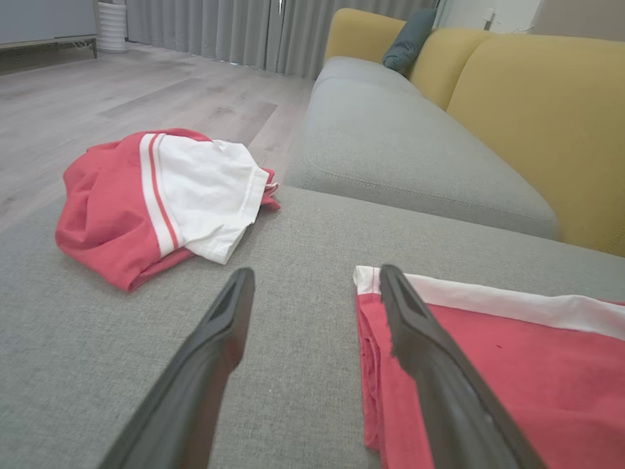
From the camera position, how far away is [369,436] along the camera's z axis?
0.545 ft

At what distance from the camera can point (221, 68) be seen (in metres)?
3.048

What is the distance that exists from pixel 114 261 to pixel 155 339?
68mm

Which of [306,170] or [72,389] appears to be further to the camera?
[306,170]

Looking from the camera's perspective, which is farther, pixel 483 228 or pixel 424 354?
pixel 483 228

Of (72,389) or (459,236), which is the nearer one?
(72,389)

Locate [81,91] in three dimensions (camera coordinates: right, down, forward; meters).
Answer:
(-1.277, -0.793, 1.753)

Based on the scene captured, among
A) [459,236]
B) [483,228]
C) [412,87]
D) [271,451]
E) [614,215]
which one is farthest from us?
[412,87]

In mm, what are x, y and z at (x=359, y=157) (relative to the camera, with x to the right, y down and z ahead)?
(90, -149, 622)

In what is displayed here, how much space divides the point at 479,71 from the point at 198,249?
1.401m

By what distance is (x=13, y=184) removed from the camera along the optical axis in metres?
0.949

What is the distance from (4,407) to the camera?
15.2 centimetres

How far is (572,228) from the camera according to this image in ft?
2.094

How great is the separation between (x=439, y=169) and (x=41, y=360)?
2.128 ft

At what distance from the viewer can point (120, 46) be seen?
9.112 ft

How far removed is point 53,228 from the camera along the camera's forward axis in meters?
0.275

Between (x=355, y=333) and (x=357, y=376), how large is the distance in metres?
0.033

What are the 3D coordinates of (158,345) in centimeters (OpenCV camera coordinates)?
(-9.5, 6.9, 19.3)

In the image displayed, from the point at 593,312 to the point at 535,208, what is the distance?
1.493 ft

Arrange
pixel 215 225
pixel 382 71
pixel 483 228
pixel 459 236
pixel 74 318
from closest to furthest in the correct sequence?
pixel 74 318 → pixel 215 225 → pixel 459 236 → pixel 483 228 → pixel 382 71

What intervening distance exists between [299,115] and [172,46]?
2231mm

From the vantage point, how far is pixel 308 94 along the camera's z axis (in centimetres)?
280.9

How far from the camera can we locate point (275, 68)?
347.4cm
